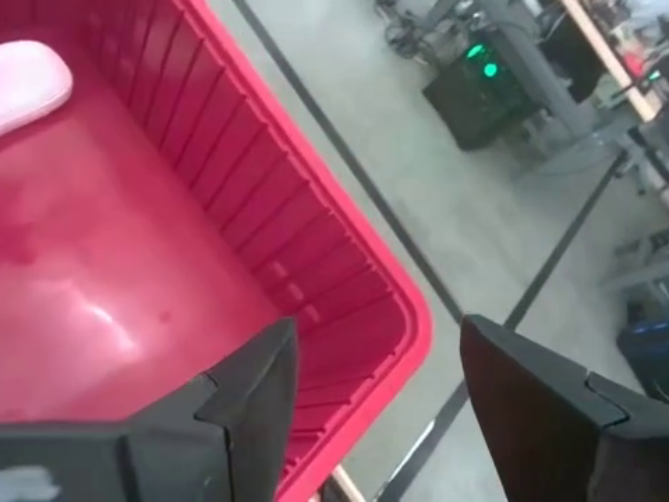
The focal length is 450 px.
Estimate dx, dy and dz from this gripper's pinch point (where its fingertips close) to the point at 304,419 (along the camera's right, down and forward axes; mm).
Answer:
(-37, 125, 278)

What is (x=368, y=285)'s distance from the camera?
44.3cm

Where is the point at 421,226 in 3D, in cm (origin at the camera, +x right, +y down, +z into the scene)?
(41.8, -11.7, 217.1)

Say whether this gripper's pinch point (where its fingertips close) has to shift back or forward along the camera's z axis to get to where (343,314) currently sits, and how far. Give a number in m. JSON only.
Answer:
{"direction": "forward", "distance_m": 0.384}

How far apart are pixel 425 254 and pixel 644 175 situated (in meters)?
3.248

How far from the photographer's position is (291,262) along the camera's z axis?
19.97 inches

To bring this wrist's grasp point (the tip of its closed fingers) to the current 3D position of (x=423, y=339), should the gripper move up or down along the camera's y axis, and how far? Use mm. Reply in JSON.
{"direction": "down", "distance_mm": 60}

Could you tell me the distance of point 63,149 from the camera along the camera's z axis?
50.1cm

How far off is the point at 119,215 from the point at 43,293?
0.371ft

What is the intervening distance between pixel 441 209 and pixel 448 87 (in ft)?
2.517

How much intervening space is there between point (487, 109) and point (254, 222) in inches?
90.83

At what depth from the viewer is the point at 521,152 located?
2.894 meters

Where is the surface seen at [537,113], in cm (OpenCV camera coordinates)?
(117.2, -79.3, 259.4)

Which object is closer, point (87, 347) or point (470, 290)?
point (87, 347)

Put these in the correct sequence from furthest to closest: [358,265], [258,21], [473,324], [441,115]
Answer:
[441,115] → [258,21] → [358,265] → [473,324]

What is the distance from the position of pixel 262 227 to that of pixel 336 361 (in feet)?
0.549

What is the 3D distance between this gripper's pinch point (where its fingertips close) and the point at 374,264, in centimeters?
31.8

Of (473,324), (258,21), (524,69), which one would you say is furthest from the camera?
(524,69)

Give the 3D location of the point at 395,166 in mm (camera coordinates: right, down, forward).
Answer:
(300, -416, 2237)

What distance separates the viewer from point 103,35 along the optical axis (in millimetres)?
509

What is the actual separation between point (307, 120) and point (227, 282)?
63.11 inches

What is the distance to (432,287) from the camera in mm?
2058

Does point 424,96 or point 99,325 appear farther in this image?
point 424,96

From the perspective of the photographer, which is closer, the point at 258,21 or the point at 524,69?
the point at 258,21

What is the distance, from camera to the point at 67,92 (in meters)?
0.501

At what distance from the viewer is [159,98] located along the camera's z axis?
0.500 m

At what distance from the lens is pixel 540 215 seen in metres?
2.852
